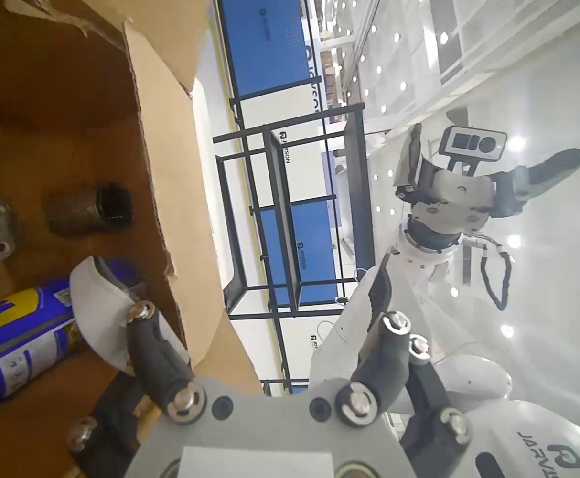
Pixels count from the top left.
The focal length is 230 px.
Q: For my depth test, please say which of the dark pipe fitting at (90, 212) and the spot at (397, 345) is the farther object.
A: the dark pipe fitting at (90, 212)
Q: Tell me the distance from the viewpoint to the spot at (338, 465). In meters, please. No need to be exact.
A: 0.04 m
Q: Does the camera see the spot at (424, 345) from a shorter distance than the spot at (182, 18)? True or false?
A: true
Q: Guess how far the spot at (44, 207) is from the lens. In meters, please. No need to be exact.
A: 0.18 m
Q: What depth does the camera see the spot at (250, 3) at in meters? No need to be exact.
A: 2.41 m
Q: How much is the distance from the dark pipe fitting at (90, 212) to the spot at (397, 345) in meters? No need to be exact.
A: 0.24 m
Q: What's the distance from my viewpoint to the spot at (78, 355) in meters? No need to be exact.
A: 0.17 m
